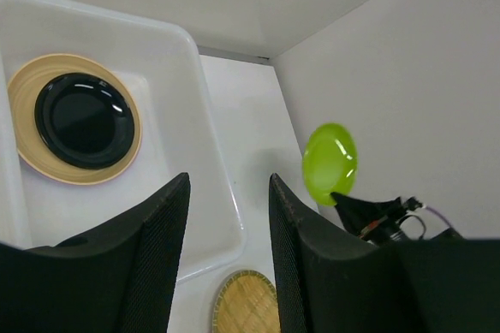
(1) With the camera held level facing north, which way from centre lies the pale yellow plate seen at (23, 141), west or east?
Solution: west
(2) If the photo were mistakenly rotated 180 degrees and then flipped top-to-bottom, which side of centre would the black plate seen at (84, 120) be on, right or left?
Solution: right
